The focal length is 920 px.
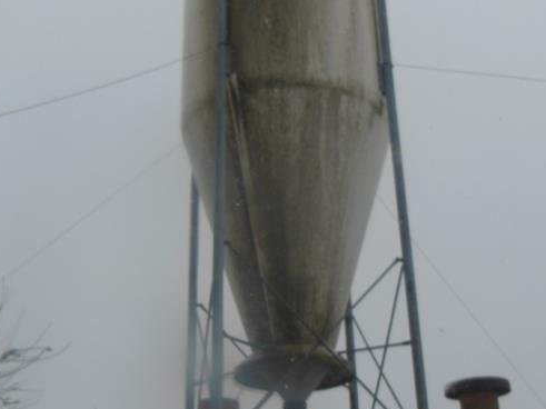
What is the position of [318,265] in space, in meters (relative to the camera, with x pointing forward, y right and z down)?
(7.45, 0.37, 0.49)

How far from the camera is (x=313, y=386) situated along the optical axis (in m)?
7.72

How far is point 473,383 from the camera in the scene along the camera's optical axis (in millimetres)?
15968

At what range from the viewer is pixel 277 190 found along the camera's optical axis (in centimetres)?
745

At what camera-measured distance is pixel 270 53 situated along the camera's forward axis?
7668mm

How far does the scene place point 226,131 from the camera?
757 centimetres

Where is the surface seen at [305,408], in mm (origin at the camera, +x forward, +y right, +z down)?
(8028, 284, 1791)

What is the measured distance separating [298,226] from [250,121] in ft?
3.12

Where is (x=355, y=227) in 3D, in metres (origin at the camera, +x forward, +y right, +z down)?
(7.80, 0.70, 0.19)

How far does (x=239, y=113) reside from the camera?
7640 millimetres

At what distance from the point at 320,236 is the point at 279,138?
862 mm

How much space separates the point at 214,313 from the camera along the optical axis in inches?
273

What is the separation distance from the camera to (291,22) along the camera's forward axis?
7.76 meters

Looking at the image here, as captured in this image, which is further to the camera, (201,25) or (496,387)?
(496,387)

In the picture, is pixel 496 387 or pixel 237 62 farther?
pixel 496 387

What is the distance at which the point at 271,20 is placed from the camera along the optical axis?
25.5ft

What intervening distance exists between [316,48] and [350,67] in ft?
1.15

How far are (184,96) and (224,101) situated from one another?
110 centimetres

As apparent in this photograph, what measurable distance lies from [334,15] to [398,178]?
58.9 inches

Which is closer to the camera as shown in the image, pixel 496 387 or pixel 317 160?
pixel 317 160

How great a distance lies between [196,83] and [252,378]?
8.58ft
